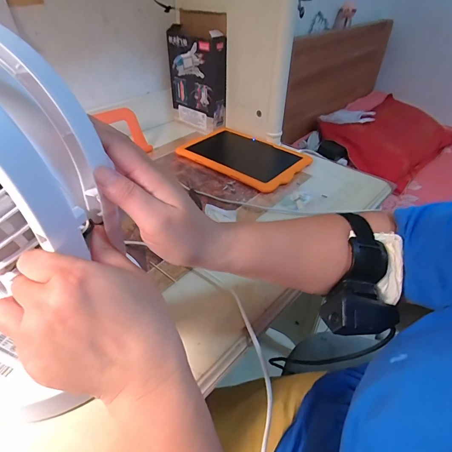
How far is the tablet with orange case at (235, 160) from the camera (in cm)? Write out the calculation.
Opposite edges: (179, 146), (289, 182)
True span ≈ 25.9 cm
Span in pixels = √((289 - 179)² + (182 - 146)²) = 116 px
Focal length ≈ 310 px
Distance from the camera = focal length · true span / span in pixels = 310 · 25.9 / 116 = 69.2 cm
